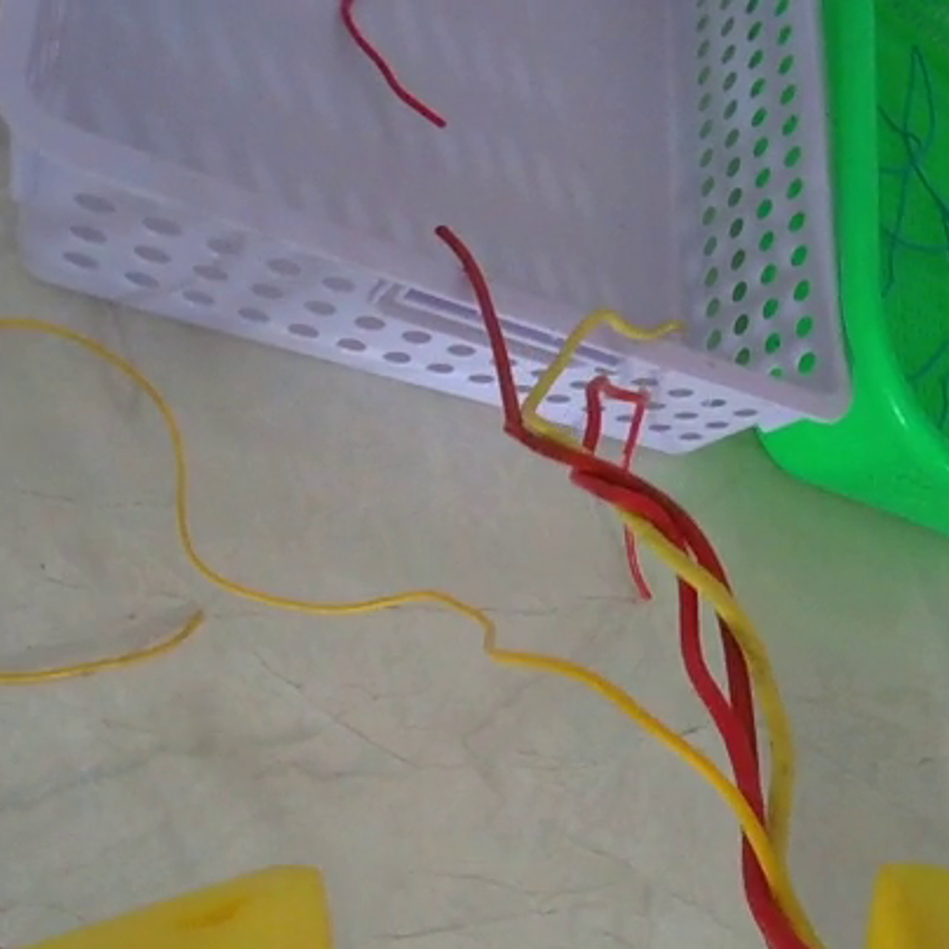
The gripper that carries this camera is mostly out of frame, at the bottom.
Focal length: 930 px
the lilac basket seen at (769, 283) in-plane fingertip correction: right: 69 mm, up: 15 mm
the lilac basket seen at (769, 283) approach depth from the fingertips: 301 mm
